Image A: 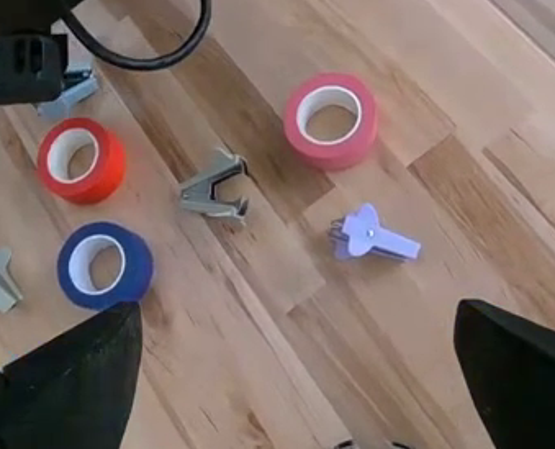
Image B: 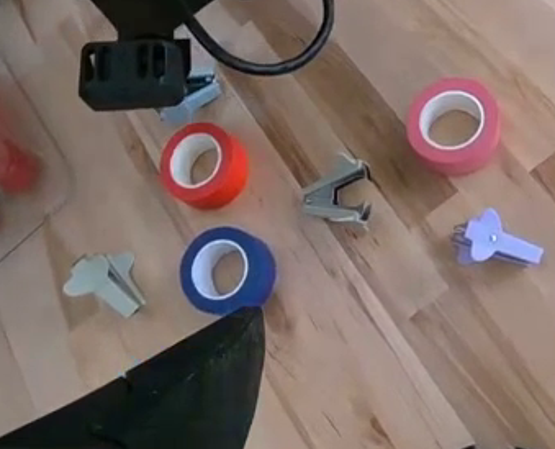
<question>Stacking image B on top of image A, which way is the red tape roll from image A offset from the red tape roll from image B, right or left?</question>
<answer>Left.</answer>
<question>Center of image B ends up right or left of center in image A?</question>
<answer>Left.</answer>
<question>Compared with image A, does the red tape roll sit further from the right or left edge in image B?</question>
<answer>Left.</answer>
